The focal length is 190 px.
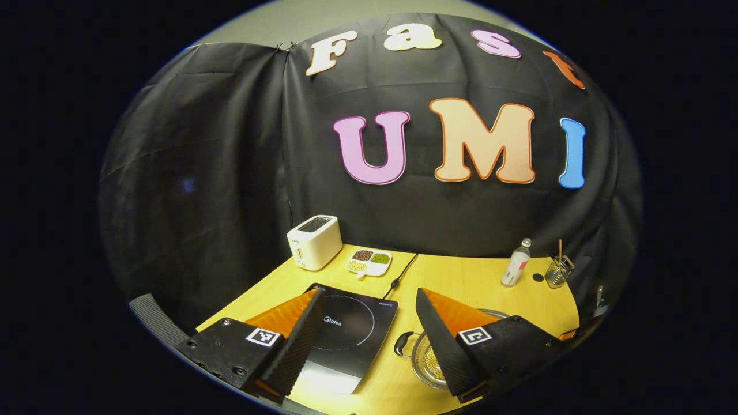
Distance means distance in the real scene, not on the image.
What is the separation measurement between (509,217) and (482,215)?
0.349 ft

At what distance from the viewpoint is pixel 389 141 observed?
1.901ft

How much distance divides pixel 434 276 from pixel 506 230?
1.051ft

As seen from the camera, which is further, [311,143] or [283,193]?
[283,193]

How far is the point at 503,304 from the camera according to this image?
1.178ft

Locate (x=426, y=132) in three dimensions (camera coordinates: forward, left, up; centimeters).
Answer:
(51.5, -18.1, 28.1)

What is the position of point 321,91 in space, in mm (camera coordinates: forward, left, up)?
(603, 204, 574)

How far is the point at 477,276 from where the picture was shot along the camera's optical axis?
1.681 feet

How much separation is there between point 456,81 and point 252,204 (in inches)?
37.43

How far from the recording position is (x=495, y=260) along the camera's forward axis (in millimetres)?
572

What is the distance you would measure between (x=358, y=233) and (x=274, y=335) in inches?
28.46

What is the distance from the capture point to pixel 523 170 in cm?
41.6

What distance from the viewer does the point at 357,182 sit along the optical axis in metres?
0.697

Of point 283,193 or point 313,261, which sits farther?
point 283,193

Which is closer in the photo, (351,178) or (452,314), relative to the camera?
(452,314)

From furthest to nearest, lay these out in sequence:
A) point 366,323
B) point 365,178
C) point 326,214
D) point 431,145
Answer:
1. point 326,214
2. point 365,178
3. point 431,145
4. point 366,323

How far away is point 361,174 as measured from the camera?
26.67 inches

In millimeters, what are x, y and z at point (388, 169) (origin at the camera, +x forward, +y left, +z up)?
(624, -66, 164)

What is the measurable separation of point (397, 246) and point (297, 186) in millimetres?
552

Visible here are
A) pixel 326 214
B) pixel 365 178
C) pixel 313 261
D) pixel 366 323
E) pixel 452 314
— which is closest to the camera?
pixel 452 314

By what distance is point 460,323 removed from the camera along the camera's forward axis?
8.5cm

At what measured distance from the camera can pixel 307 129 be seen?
0.702m

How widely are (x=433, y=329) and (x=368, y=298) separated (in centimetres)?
37.2
